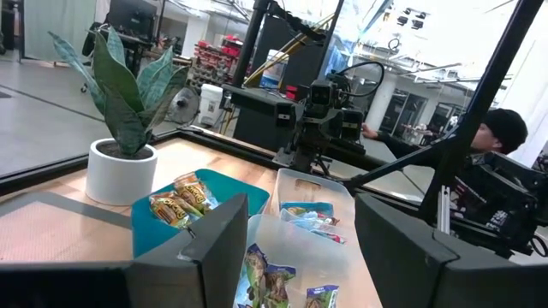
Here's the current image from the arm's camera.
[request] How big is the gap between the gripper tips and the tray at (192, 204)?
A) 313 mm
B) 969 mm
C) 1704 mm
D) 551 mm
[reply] A
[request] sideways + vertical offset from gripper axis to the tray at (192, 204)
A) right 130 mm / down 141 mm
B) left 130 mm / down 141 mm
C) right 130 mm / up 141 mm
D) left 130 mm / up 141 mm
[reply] B
